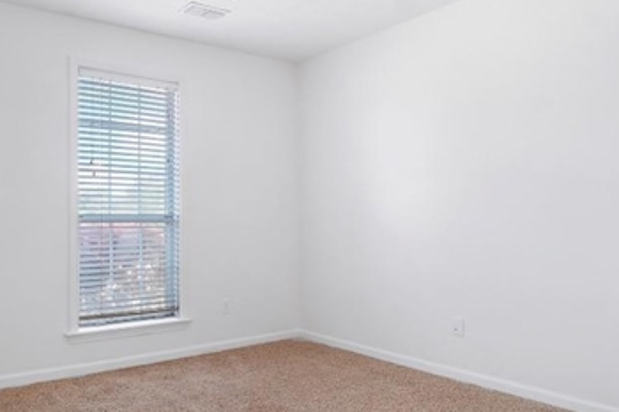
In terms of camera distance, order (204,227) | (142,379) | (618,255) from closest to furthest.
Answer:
1. (618,255)
2. (142,379)
3. (204,227)

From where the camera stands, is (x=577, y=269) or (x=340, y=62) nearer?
(x=577, y=269)

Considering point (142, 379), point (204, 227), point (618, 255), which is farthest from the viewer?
point (204, 227)

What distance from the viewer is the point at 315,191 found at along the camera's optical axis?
16.4ft

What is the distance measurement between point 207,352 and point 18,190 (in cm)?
196

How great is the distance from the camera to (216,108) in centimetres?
466

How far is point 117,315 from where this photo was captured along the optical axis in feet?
13.3

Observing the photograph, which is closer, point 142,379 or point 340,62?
point 142,379

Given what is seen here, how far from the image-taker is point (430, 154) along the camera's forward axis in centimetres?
409

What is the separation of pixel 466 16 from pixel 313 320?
110 inches

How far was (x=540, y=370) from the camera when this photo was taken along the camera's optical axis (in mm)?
3431

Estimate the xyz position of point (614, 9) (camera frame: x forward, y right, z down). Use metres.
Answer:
(3.13, 1.61, -1.05)

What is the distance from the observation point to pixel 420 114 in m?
4.17

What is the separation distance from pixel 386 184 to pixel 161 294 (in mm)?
1992

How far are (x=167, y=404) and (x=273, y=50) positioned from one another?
3068 millimetres

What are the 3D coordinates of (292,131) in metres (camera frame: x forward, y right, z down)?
(5.18, -0.17, -0.70)

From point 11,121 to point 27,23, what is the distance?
0.69 m

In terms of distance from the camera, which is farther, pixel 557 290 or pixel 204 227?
pixel 204 227

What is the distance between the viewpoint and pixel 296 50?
4853 mm

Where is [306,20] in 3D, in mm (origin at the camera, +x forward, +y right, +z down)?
(4129, -34, -1384)

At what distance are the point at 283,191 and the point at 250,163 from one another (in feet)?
1.45

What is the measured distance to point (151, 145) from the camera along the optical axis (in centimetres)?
430

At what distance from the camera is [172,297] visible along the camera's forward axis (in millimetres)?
4381
